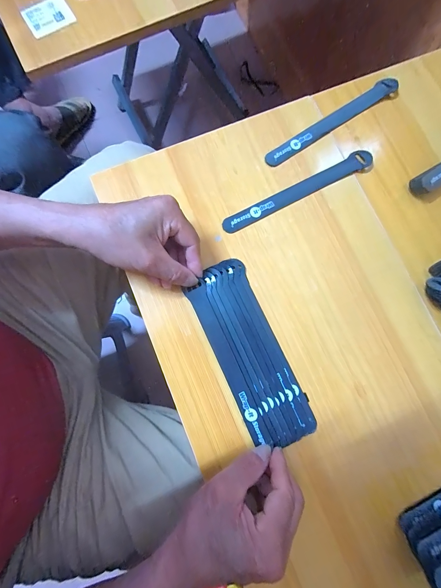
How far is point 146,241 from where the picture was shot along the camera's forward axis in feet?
0.784

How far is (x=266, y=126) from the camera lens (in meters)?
0.329

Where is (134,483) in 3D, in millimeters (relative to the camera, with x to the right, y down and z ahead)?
(-101, 224, 309)

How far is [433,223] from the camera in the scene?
316 millimetres

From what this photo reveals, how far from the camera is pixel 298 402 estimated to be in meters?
0.277

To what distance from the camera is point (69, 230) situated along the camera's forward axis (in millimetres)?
226

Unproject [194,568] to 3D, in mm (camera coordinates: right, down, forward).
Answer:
(-20, 208, 198)

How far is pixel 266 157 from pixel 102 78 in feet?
2.800

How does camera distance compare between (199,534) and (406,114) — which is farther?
(406,114)

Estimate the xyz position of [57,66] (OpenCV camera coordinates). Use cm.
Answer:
(-21.6, -30.2, 34.7)

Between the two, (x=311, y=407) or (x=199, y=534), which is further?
(x=311, y=407)

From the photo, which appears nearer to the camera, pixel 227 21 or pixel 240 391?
pixel 240 391

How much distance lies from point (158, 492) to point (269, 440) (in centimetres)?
14.8

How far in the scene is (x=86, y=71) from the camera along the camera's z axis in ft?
2.669

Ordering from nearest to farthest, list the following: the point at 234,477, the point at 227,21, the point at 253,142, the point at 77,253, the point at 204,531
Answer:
the point at 204,531 → the point at 234,477 → the point at 253,142 → the point at 77,253 → the point at 227,21

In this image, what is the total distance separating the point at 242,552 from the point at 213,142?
15.80 inches

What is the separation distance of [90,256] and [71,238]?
14.4 centimetres

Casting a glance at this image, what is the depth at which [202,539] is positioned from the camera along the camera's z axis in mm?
202

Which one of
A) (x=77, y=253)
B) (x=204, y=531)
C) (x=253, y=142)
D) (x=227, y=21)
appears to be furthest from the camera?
(x=227, y=21)

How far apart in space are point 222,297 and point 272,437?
154 mm

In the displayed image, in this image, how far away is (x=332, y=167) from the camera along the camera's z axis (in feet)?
1.065

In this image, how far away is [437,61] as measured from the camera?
35.5 cm

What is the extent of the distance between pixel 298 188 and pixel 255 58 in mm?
902
